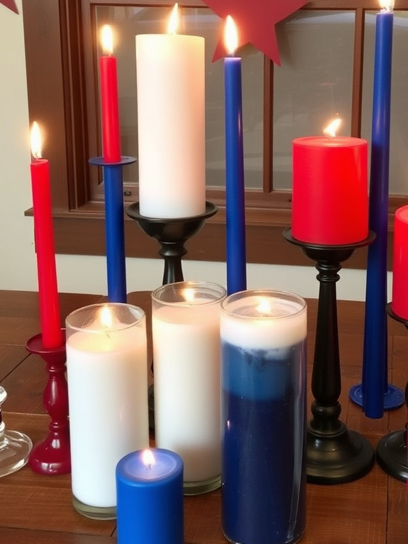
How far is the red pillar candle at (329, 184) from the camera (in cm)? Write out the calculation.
Endpoints: (329, 136), (329, 246)
Actual size: about 9.5 cm
Apparent size = 246 - 136 = 110 px
Focal length: about 740 px
Depth = focal length * actual size / apparent size = 740 * 9.5 / 110 = 63.9 cm
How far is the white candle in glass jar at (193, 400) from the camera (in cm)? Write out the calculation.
Endpoints: (187, 281), (187, 494)
Actual size: about 18.6 cm
Apparent size = 494 - 281 = 213 px
Depth = focal length * actual size / apparent size = 740 * 18.6 / 213 = 64.6 cm
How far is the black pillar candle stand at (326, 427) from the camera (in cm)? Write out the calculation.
Endpoints: (328, 246), (331, 485)
Actual size: about 22.5 cm
Apparent size = sqrt((331 - 328)^2 + (485 - 246)^2) = 239 px
Depth = focal length * actual size / apparent size = 740 * 22.5 / 239 = 69.7 cm
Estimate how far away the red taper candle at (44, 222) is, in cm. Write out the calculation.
Endpoints: (34, 122), (53, 350)
Actual size: about 20.8 cm
Apparent size = sqrt((53 - 34)^2 + (350 - 122)^2) = 229 px
Depth = focal length * actual size / apparent size = 740 * 20.8 / 229 = 67.2 cm
